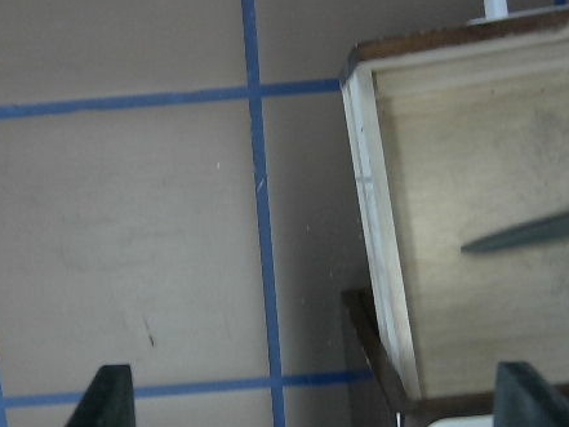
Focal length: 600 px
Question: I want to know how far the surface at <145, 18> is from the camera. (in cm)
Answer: 46.5 centimetres.

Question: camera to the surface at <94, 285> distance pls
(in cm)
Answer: I'd estimate 49.2 centimetres.

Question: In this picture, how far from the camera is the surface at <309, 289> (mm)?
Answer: Depth: 496 millimetres.

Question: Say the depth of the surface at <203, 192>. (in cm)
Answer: Maybe 48.4 centimetres.

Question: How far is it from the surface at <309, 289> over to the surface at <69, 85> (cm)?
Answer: My estimate is 25.1 centimetres.

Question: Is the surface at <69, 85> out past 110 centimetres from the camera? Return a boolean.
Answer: false

